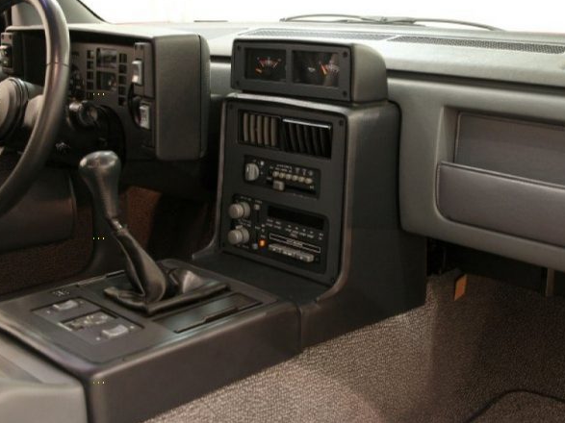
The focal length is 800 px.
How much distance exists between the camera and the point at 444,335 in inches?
73.8

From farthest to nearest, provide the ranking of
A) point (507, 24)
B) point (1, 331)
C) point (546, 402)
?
point (507, 24), point (546, 402), point (1, 331)

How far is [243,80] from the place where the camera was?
66.5 inches

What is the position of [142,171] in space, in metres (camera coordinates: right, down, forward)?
(-0.36, -0.10, 2.09)

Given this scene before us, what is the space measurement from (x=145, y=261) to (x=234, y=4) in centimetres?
332

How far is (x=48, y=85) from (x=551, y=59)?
0.89 m

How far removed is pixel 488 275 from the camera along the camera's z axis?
181cm

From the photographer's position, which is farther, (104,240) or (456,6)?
(456,6)

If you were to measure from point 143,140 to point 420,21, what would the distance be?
1055mm

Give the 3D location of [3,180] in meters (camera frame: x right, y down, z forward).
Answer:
(-0.74, -0.08, 2.13)

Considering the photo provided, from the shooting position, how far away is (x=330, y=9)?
12.2ft

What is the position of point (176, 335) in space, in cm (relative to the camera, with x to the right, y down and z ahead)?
(-17, 20, 130)

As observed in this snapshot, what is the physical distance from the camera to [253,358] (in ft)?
4.56

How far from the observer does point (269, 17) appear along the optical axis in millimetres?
4103

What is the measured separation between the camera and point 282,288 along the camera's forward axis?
155 centimetres

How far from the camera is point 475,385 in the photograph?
2.03 meters

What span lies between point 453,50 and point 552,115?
319 millimetres

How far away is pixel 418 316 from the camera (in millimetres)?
1758

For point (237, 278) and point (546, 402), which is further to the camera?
point (546, 402)

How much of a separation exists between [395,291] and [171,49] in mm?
676

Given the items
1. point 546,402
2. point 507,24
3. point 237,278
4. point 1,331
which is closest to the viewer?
point 1,331

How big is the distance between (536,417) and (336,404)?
72cm

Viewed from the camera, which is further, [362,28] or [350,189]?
[362,28]
